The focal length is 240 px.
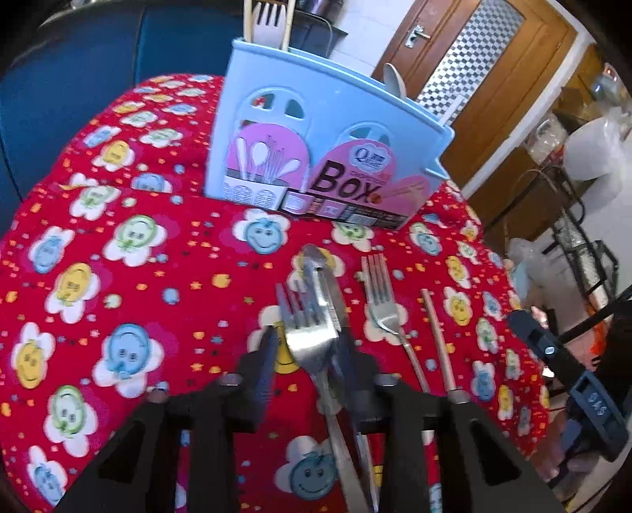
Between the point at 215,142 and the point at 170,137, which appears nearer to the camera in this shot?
the point at 215,142

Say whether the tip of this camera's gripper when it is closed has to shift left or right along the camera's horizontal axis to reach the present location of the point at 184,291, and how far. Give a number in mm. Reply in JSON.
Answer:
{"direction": "left", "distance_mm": 69}

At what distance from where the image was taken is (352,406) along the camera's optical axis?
71 mm

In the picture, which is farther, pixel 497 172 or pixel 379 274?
pixel 497 172

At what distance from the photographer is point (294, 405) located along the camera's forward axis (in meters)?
0.111

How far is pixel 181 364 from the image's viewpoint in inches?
4.01

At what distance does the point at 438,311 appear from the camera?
0.591 ft

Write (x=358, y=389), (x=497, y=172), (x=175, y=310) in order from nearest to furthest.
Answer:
(x=358, y=389), (x=175, y=310), (x=497, y=172)

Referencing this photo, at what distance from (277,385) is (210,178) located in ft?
0.465

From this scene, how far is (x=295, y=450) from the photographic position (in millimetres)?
98

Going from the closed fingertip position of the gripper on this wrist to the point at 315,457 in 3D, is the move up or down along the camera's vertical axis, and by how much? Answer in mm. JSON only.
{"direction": "down", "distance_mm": 61}

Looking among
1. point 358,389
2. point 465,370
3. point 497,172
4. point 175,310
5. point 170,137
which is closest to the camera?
point 358,389

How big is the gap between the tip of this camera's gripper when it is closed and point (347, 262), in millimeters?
64

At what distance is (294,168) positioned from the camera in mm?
145

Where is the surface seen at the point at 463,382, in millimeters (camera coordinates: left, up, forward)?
(-120, -89, 150)

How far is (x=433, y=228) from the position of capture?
274mm

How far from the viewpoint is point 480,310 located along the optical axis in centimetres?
20.3

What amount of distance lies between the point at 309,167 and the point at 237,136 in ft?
0.162

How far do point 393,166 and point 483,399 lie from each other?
0.203 metres

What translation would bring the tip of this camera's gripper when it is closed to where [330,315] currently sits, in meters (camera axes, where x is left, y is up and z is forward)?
(-0.011, 0.010, 0.003)

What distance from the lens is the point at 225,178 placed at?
0.490ft

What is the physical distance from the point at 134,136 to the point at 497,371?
16.38 inches

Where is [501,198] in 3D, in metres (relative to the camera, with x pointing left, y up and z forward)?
(-1.007, 0.381, 0.959)

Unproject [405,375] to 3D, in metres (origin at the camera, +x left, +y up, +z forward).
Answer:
(-0.061, -0.068, 0.140)

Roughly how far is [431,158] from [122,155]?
0.258 m

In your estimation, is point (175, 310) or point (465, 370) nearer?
point (175, 310)

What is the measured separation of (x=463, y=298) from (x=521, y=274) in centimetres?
37.9
